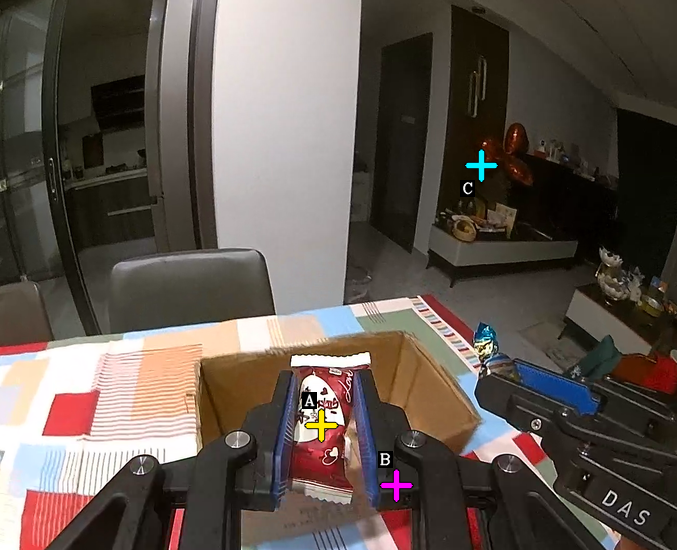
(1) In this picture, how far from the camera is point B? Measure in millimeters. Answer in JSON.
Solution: {"answer_mm": 64}
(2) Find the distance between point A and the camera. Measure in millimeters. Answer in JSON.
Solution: {"answer_mm": 109}
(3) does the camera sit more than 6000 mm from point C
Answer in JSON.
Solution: {"answer": false}
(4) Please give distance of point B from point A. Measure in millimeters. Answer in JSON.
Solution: {"answer_mm": 49}
